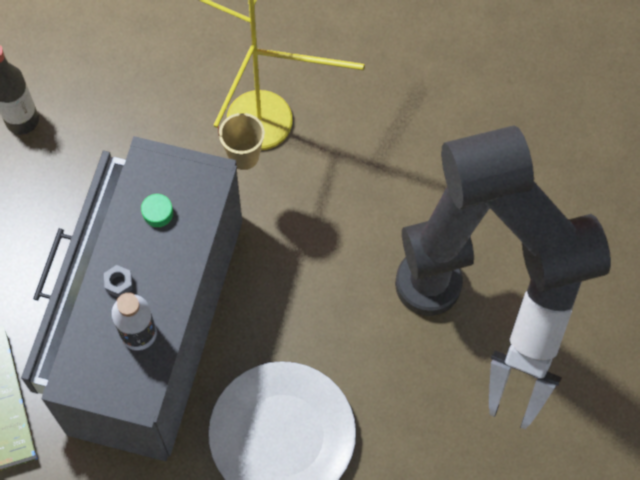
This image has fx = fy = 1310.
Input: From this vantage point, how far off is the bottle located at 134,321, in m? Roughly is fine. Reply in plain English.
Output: About 1.8 metres from the camera.
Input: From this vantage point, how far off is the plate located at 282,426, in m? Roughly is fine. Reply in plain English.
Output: About 2.1 metres from the camera.
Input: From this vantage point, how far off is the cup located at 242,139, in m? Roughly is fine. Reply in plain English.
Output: About 2.1 metres from the camera.
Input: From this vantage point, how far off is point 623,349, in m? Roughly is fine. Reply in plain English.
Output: About 2.1 metres from the camera.
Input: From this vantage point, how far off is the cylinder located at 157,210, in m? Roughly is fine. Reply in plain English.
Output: About 2.0 metres from the camera.
